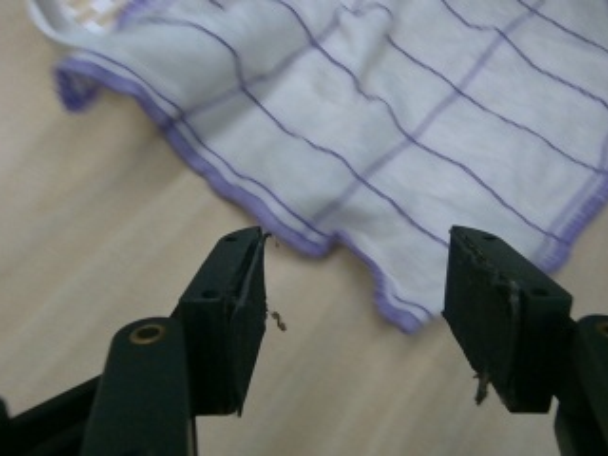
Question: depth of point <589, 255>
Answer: 18 centimetres.

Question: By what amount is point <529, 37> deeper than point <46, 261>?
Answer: 6 centimetres.

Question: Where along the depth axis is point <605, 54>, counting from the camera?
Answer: 22 centimetres.

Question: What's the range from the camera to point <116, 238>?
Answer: 17 centimetres.

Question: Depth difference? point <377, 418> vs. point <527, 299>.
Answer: 8 centimetres.

